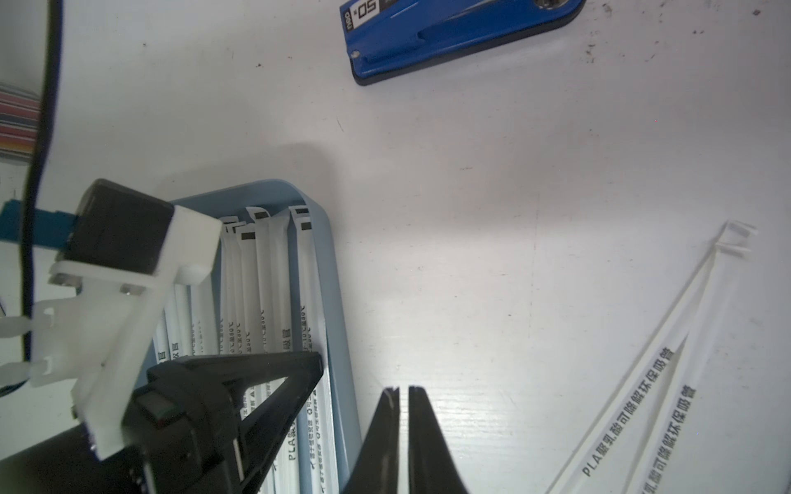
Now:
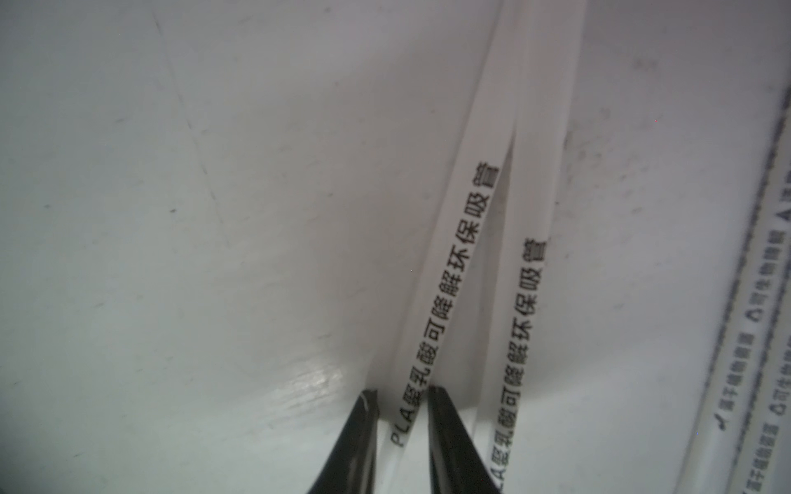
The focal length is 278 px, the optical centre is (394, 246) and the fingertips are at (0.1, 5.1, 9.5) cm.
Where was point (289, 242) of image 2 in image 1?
[557, 345]
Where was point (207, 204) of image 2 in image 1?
[526, 317]
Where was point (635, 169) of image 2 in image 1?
[745, 366]
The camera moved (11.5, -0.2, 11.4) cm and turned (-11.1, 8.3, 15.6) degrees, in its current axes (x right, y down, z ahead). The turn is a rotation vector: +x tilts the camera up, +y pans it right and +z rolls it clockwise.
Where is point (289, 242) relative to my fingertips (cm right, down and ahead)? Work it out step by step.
Match in image 1: (557, 345)
Lens distortion: small
Without the rotation = (557, 345) rotated by (11.1, -8.3, -15.6) degrees = (514, 247)
Parallax in x = 514 - 289 = 225 px
Pixels from centre = 514 - 394 = 120 px
Depth = (focal length * move right - pixels from centre * move ahead) / parallax = (278 * 11.5 - 120 * 11.4) / 225 = (3197 - 1368) / 225 = 1829 / 225 = 8.1 cm
Right of the camera = (x - centre x) * depth / focal length = (289 - 394) * 8.1 / 278 = -3.1 cm
Down from the camera = (y - centre y) * depth / focal length = (242 - 246) * 8.1 / 278 = -0.1 cm
Offset = (right, down, depth) - fingertips = (-3.1, -0.1, 8.1) - (0.1, 5.1, 9.5) = (-3.2, -5.2, -1.4) cm
Would closing now pinch that exact spot? no
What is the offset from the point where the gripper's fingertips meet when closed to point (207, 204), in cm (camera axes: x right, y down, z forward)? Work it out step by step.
Match in image 1: (526, 317)
Lens distortion: small
Without the rotation = (526, 317) rotated by (11.1, -8.3, -15.6) degrees = (484, 230)
Parallax in x = 484 - 207 = 277 px
Pixels from centre = 484 - 394 = 90 px
Depth = (focal length * move right - pixels from centre * move ahead) / parallax = (278 * 11.5 - 90 * 11.4) / 277 = (3197 - 1026) / 277 = 2171 / 277 = 7.8 cm
Right of the camera = (x - centre x) * depth / focal length = (207 - 394) * 7.8 / 278 = -5.2 cm
Down from the camera = (y - centre y) * depth / focal length = (204 - 246) * 7.8 / 278 = -1.2 cm
Offset = (right, down, depth) - fingertips = (-5.2, -1.2, 7.8) - (0.1, 5.1, 9.5) = (-5.3, -6.3, -1.7) cm
Would closing now pinch that exact spot? no
